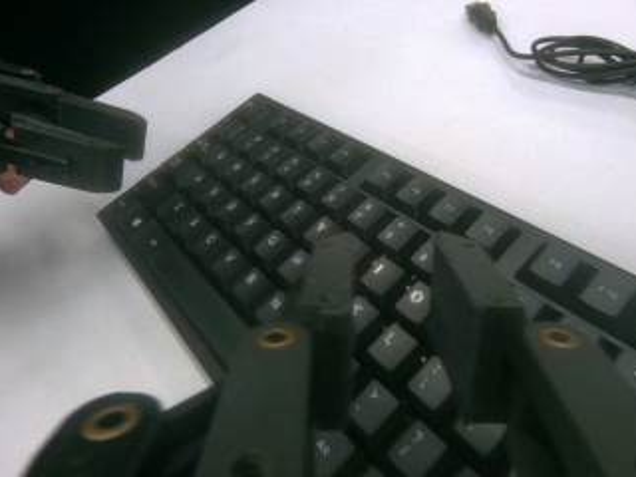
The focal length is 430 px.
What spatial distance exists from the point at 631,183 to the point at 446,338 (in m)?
0.148

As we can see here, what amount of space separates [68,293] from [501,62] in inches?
11.43

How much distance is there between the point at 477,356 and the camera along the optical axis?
0.073 m

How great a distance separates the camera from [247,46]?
38.0 centimetres

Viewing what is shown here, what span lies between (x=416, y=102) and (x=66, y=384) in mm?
239

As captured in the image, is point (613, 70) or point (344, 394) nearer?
point (344, 394)

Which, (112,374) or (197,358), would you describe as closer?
(197,358)

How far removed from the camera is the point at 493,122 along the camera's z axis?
22.9 centimetres

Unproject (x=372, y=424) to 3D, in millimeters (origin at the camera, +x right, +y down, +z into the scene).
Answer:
(17, 58, 134)

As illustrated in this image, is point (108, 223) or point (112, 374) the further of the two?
point (108, 223)

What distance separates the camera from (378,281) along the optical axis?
168 millimetres

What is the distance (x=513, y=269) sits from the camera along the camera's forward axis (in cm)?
15.5

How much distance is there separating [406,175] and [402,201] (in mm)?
18

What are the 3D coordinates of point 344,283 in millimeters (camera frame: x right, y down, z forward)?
(6, 9, 85)

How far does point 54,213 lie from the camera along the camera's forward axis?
12.01 inches

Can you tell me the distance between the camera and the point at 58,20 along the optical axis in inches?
16.65

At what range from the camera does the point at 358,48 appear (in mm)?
323

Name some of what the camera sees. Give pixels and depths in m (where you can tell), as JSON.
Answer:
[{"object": "keyboard", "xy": [263, 179], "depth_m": 0.231}, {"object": "loose USB plug", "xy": [479, 12]}]
